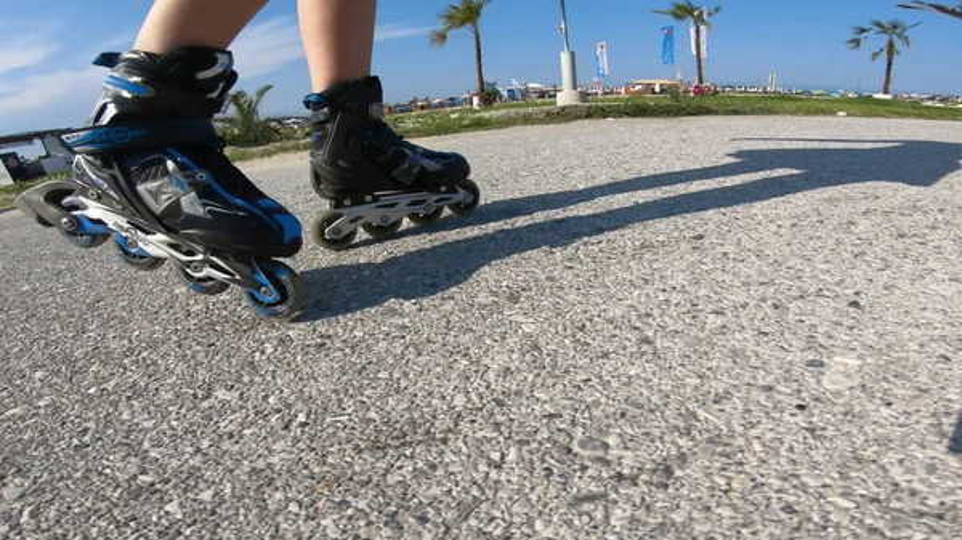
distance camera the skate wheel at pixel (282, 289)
About 35.0 inches from the camera.

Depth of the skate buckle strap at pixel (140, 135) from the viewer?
Somewhere near 36.4 inches.

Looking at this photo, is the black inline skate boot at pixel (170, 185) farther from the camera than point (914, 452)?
Yes

